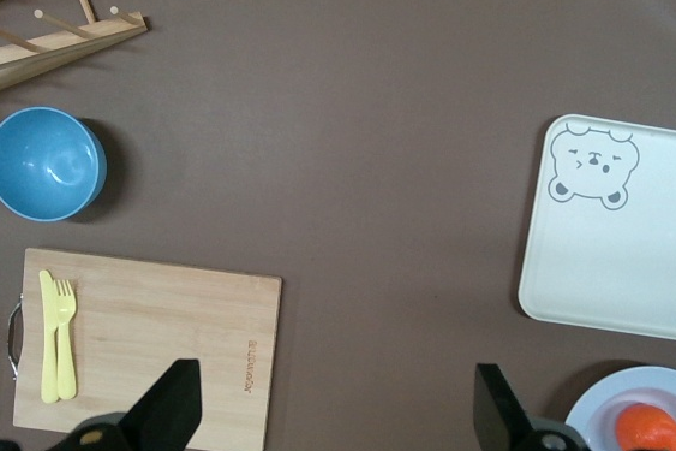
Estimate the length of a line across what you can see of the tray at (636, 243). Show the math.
Actual size ≈ 26.5 cm
Edge pixels: (631, 332), (661, 128)
Size in the image = √((661 - 631)² + (332 - 128)²) = 206 px
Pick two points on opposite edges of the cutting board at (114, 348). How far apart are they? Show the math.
Actual size ≈ 32.8 cm
Edge pixels: (23, 337), (272, 367)
Size in the image = √((272 - 23)² + (367 - 337)²) = 251 px
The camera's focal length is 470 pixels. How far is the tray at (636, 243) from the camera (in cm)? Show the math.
Distance = focal length × actual size / size in the image = 470 × 26.5 / 206 = 60.5 cm
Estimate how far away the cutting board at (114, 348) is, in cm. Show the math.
Distance = focal length × actual size / size in the image = 470 × 32.8 / 251 = 61.4 cm
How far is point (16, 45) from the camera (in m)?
0.520
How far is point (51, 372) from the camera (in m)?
0.595
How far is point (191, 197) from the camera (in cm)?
59.8
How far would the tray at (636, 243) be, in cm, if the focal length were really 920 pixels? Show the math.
Distance = focal length × actual size / size in the image = 920 × 26.5 / 206 = 118.3 cm
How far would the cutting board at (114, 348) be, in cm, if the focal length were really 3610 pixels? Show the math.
Distance = focal length × actual size / size in the image = 3610 × 32.8 / 251 = 471.7 cm
